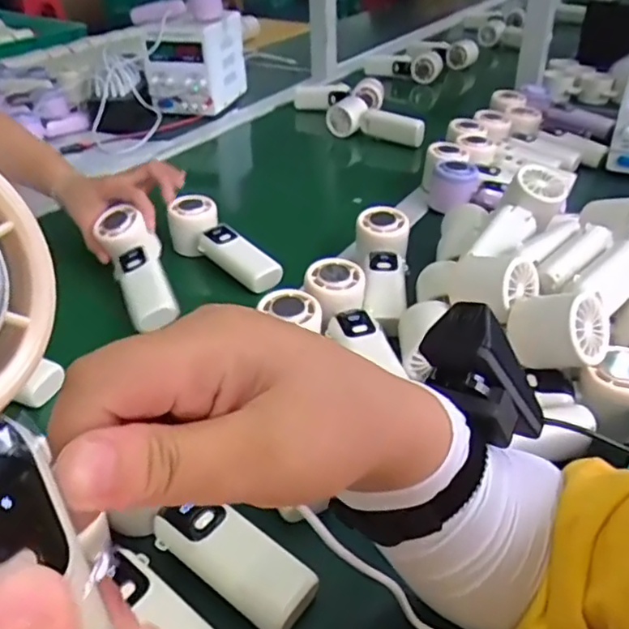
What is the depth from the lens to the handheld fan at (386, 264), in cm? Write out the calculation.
Opposite edges: (382, 206), (382, 323)
Actual size across the line of sight ≈ 11.9 cm
Size in the image = 323 - 206 = 117 px
Focal length ≈ 610 px
Depth = focal length * actual size / size in the image = 610 * 11.9 / 117 = 62.0 cm
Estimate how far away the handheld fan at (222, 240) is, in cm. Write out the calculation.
Opposite edges: (172, 202), (264, 292)
Actual size across the line of sight ≈ 14.7 cm
Size in the image = sqrt((264 - 172)^2 + (292 - 202)^2) = 129 px
Depth = focal length * actual size / size in the image = 610 * 14.7 / 129 = 69.5 cm
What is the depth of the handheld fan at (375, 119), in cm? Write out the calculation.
Opposite edges: (326, 114), (425, 126)
Actual size across the line of sight ≈ 17.0 cm
Size in the image = sqrt((425 - 326)^2 + (126 - 114)^2) = 100 px
Depth = focal length * actual size / size in the image = 610 * 17.0 / 100 = 103.7 cm
